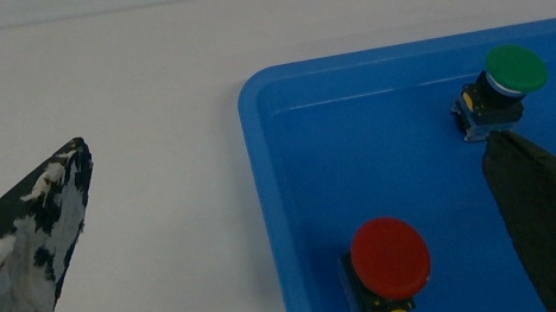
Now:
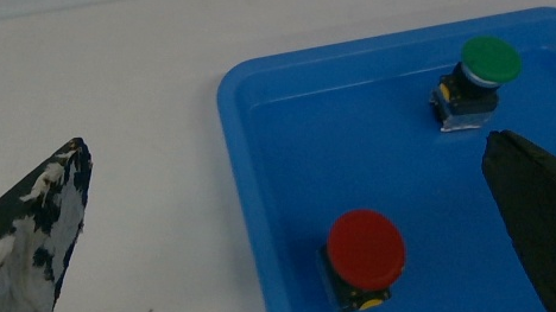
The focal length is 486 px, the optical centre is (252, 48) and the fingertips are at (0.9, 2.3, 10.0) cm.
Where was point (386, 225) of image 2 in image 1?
[411, 234]
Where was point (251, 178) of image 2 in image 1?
[273, 184]
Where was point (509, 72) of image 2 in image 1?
[534, 82]
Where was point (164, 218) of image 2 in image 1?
[183, 224]
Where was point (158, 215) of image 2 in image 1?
[177, 221]
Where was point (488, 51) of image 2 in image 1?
[513, 60]
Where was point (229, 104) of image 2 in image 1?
[251, 111]
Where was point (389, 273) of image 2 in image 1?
[414, 282]
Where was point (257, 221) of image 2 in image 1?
[278, 227]
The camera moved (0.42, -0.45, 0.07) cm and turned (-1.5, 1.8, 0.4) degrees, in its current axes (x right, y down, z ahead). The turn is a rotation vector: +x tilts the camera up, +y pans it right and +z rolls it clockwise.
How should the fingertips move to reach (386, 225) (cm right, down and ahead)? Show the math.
In image 1: (411, 234)
Lens distortion: small
Corrected for the turn = (411, 234) rotated by (1.5, -1.8, -0.4) degrees = (394, 217)
Disparity in x = 394 - 386 = 8 px, too small to triangulate
Depth ≈ 24.2 cm
Right of the camera = (x - centre x) · depth / focal length = (386 - 252) · 24.2 / 486 = 6.7 cm
Down from the camera = (y - centre y) · depth / focal length = (225 - 48) · 24.2 / 486 = 8.8 cm
Offset = (right, down, depth) - fingertips = (6.7, 8.8, 24.2) - (0.9, 2.3, 10.0) = (5.8, 6.5, 14.2) cm
Between the fingers? no
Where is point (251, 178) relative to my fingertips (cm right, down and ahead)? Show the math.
In image 1: (273, 184)
Lens distortion: small
Corrected for the turn = (273, 184) rotated by (1.5, -1.8, -0.4) degrees = (259, 170)
Disparity in x = 259 - 251 = 8 px, too small to triangulate
Depth ≈ 30.7 cm
Right of the camera = (x - centre x) · depth / focal length = (251 - 252) · 30.7 / 486 = -0.1 cm
Down from the camera = (y - centre y) · depth / focal length = (178 - 48) · 30.7 / 486 = 8.2 cm
Offset = (right, down, depth) - fingertips = (-0.1, 8.2, 30.7) - (0.9, 2.3, 10.0) = (-1.0, 5.9, 20.7) cm
Between the fingers? no
